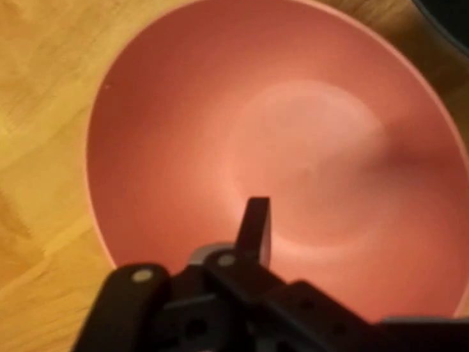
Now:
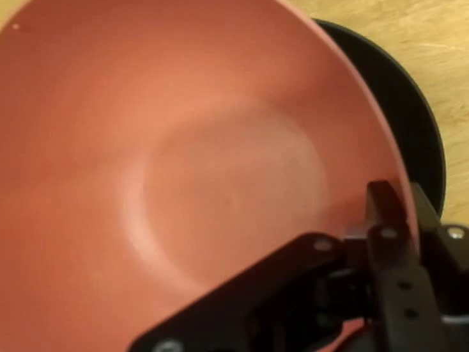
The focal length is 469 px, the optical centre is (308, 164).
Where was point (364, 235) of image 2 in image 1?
on the gripper
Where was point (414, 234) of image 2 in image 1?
on the gripper
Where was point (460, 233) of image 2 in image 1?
on the gripper
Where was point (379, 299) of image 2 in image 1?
on the gripper
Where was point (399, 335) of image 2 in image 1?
on the gripper
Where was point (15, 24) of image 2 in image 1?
moved
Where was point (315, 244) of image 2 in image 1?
on the gripper
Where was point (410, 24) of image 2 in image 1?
out of view
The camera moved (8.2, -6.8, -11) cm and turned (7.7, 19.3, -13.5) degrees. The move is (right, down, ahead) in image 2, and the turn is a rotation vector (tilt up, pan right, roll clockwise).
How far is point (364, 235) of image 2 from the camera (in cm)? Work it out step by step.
In image 1: it moves with the camera, so can't triangulate
Depth: about 13.1 cm
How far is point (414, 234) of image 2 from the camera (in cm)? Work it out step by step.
In image 1: it moves with the camera, so can't triangulate
Depth: about 13.4 cm
